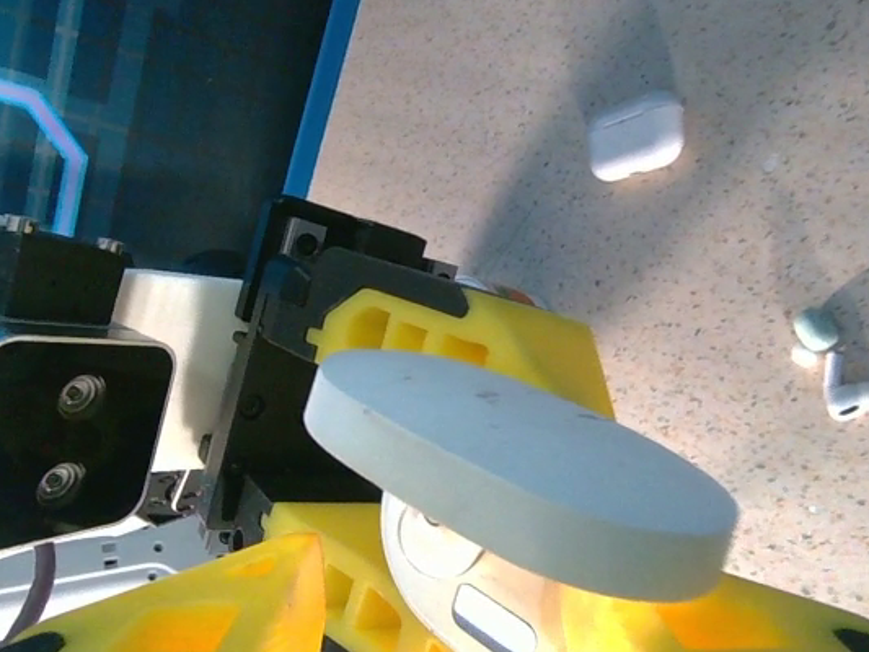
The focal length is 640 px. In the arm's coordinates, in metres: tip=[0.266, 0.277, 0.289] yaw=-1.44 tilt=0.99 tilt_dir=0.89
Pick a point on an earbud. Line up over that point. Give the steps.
Earbud: at (851, 400)
Where the gripper would land: (501, 556)
Gap right in the image ≈ -0.009 m (measured in the arm's xy plane; from this camera angle, the point appears right of the landing spot)
Gap up in the image ≈ 0.038 m
Image right, in the arm's axes = (cos(yaw), sin(yaw)) = (cos(-1.44), sin(-1.44)) = (0.130, -0.991)
Image up, in the arm's axes = (-sin(yaw), cos(yaw)) = (0.991, 0.130)
Move = gap right × image right + gap up × image up = -0.009 × (0.130, -0.991) + 0.038 × (0.991, 0.130) = (0.036, 0.014) m
Goal = tip + move = (0.266, 0.277) + (0.036, 0.014) = (0.302, 0.291) m
Length of the move = √(0.036² + 0.014²) = 0.039 m
Already lined up (within 0.02 m)? 0.039 ≥ 0.02, so no
